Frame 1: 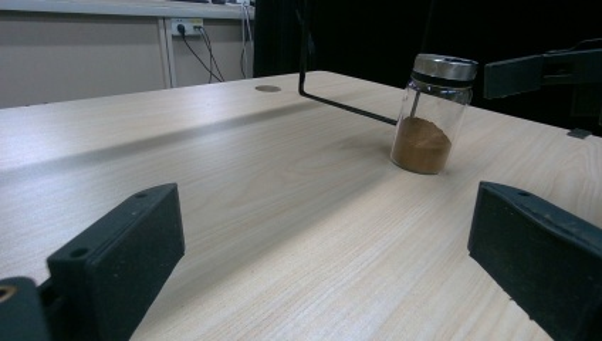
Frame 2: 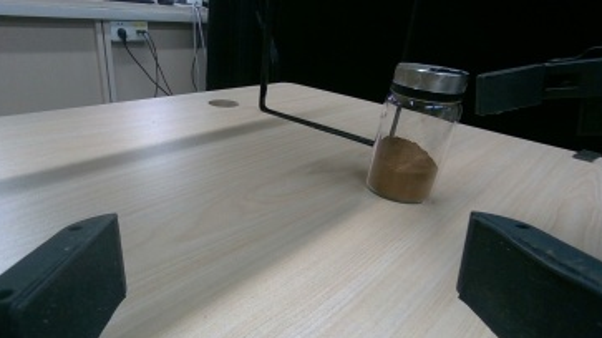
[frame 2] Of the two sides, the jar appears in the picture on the right.
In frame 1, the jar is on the right.
